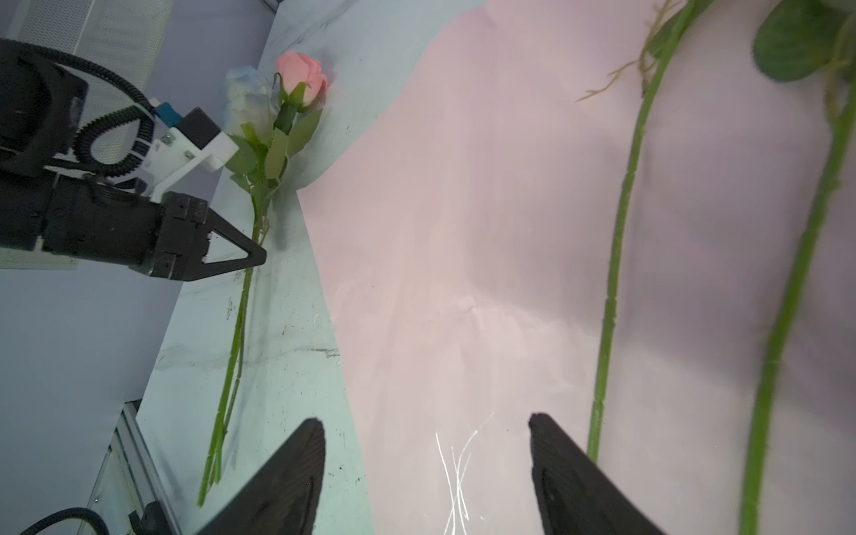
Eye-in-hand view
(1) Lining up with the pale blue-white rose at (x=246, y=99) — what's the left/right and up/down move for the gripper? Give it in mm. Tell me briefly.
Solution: Just 220 mm to the left and 85 mm up.
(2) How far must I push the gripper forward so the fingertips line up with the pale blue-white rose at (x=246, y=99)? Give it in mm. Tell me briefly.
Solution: The pale blue-white rose at (x=246, y=99): 370 mm.
